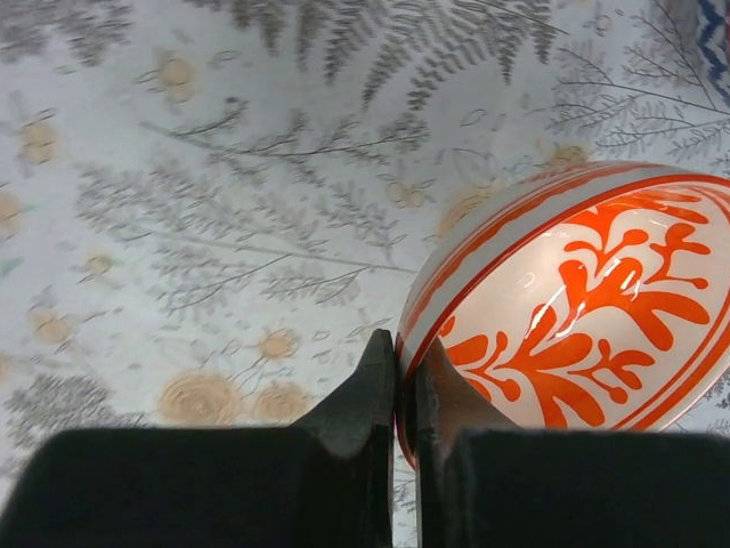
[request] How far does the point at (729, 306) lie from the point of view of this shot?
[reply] 14.7 centimeters
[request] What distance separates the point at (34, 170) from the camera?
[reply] 21.7 centimeters
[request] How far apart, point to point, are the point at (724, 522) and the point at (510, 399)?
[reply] 13.9 centimeters
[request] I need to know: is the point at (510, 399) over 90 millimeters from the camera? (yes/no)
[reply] yes
